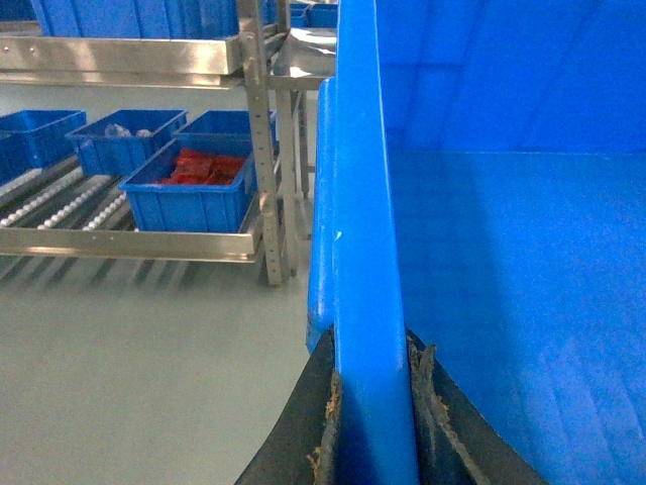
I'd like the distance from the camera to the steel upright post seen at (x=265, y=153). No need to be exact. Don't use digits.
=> One hundred nineteen centimetres
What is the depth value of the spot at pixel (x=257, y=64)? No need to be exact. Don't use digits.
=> One hundred four centimetres
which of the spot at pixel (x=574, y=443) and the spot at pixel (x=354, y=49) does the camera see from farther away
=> The spot at pixel (x=574, y=443)
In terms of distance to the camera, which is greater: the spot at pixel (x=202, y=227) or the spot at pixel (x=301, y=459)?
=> The spot at pixel (x=202, y=227)
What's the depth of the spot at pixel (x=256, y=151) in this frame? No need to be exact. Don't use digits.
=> One hundred eighteen centimetres
